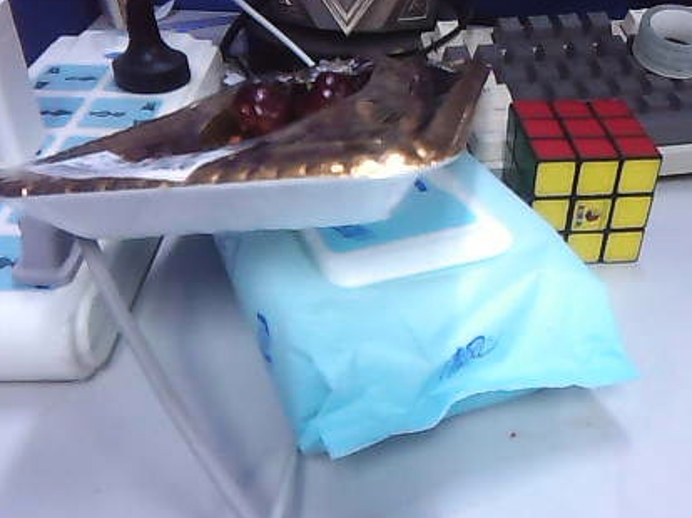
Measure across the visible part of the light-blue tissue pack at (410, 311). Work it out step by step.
Actual size ≈ 11.4 cm
Opposite edges: (266, 359), (575, 257)
Apparent size = √((575 − 266)² + (359 − 257)²) = 325 px
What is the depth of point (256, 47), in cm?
47.2
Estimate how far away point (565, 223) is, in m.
0.34
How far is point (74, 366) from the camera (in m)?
0.28
